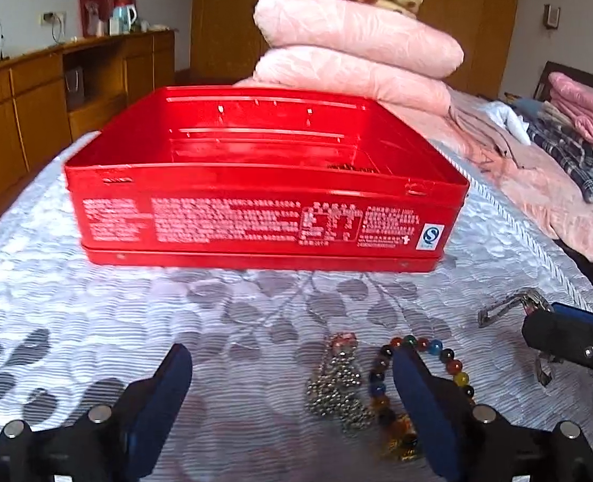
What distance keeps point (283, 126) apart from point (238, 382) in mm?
302

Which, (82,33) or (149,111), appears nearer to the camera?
(149,111)

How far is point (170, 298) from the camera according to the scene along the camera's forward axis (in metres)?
0.168

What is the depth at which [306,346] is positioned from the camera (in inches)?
6.09

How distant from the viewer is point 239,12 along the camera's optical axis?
3161 mm

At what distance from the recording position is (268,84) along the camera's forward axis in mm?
930

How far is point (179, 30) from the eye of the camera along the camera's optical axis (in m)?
3.100

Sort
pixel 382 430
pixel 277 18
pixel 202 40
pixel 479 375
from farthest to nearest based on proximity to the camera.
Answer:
pixel 202 40 > pixel 277 18 > pixel 479 375 > pixel 382 430

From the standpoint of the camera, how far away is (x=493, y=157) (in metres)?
0.766

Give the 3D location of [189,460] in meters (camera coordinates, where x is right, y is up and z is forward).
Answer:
(-0.042, -0.084, 0.101)

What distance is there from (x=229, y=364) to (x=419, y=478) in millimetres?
100

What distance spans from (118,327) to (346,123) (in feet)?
1.062

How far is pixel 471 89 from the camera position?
2878mm

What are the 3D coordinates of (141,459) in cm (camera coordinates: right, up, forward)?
(-3.8, -5.2, 6.0)

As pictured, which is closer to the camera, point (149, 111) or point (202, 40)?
point (149, 111)

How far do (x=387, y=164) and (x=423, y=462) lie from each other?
0.265 metres

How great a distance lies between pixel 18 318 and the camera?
13.7 cm

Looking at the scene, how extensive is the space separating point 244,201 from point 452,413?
0.135 metres

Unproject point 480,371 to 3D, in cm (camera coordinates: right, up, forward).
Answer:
(10.1, -6.9, 14.8)

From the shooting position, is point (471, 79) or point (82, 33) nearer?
point (82, 33)

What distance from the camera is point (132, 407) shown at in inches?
2.70

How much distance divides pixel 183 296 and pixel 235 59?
4077 millimetres

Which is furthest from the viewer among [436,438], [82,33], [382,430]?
[82,33]
